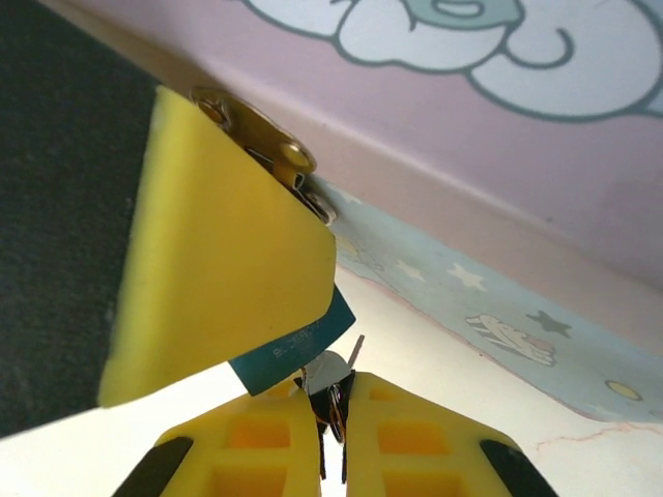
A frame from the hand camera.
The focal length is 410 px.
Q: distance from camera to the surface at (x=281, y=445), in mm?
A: Depth: 72mm.
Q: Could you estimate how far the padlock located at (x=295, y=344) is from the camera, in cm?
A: It's about 7cm away.
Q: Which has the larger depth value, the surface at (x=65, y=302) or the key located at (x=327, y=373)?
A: My answer is the key located at (x=327, y=373).
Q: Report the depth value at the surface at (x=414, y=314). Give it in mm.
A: It's roughly 158mm from the lens.
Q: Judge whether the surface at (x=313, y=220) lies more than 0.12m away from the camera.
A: No.
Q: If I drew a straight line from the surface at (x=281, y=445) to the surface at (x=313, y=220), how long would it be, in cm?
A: That's roughly 4cm.
